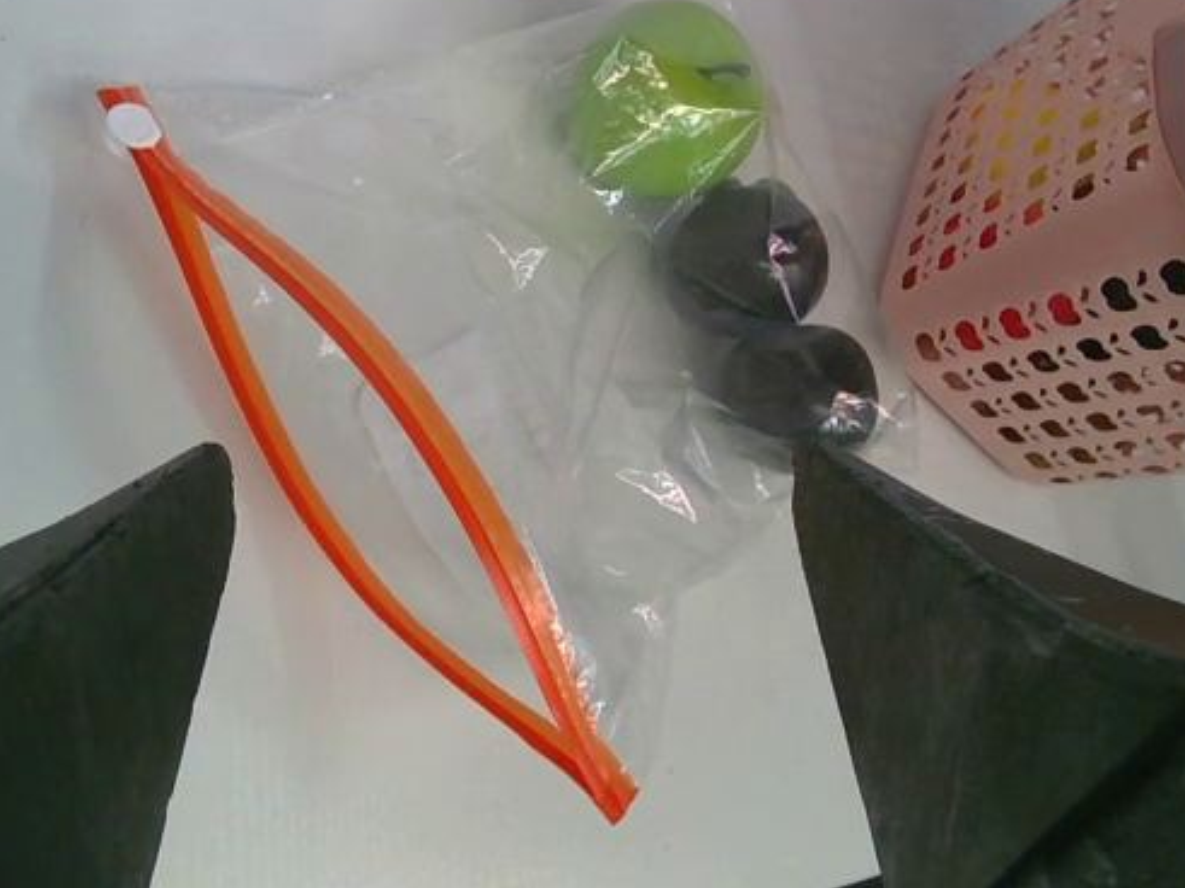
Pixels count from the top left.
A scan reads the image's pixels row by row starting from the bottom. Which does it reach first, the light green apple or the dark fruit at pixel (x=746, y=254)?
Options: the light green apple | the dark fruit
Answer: the dark fruit
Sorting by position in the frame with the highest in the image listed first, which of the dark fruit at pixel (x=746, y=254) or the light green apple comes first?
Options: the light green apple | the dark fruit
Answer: the light green apple
